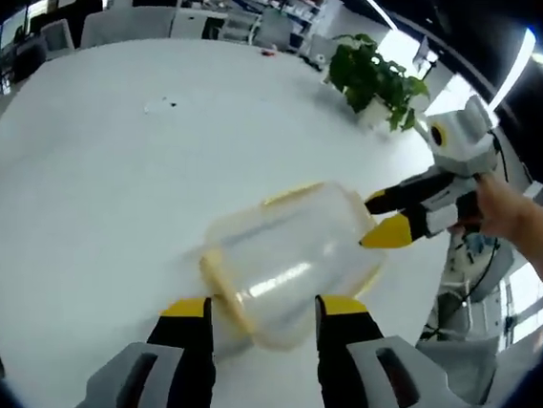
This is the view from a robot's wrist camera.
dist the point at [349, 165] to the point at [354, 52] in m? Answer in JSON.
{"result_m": 0.380}

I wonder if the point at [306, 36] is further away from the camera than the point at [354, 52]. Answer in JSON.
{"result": true}

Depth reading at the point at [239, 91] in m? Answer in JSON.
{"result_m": 0.413}

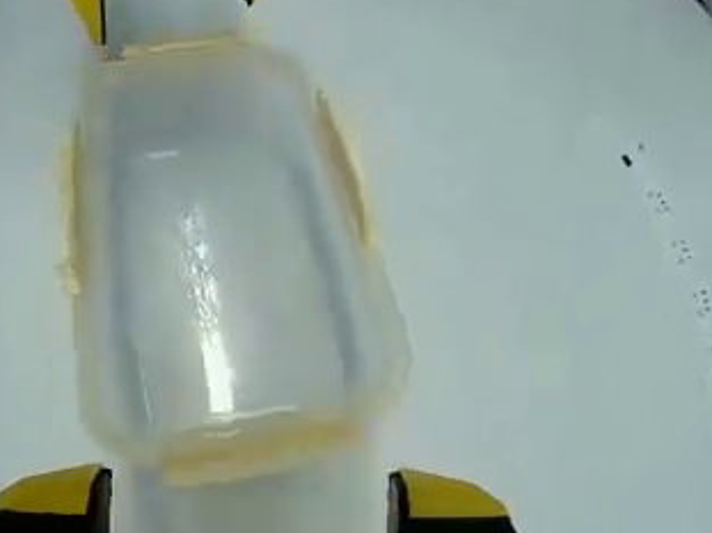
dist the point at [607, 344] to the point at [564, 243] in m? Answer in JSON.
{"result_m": 0.069}

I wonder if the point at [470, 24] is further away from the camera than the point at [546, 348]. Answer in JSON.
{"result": true}

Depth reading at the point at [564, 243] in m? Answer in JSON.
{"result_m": 0.290}

